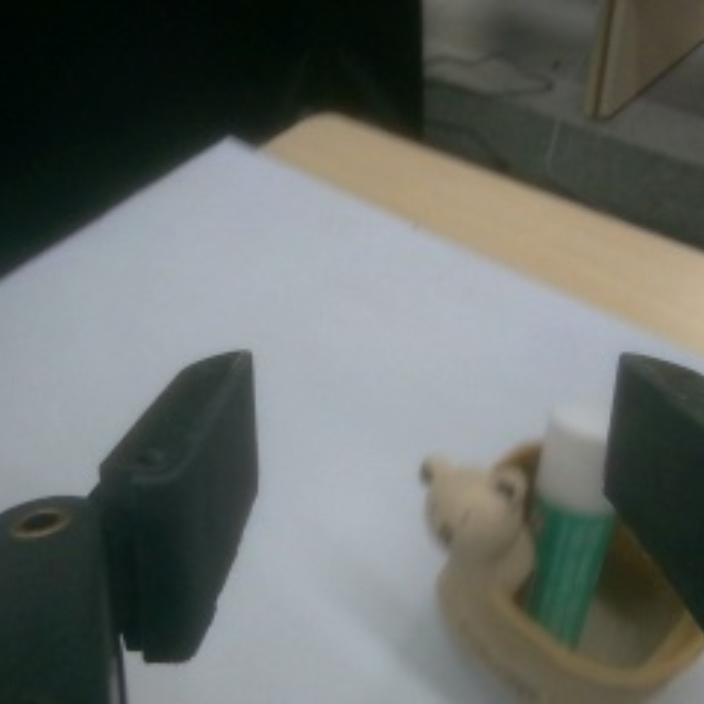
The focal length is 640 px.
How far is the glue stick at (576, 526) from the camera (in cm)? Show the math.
True span ≈ 2.1 cm
Edge pixels: (537, 524), (610, 528)
Apparent span = √((610 − 537)² + (528 − 524)²) = 73 px
Distance = focal length × true span ÷ apparent span = 640 × 2.1 ÷ 73 = 18.4 cm
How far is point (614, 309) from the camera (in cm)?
37.6
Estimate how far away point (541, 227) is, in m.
0.430
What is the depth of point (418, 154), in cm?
50.4
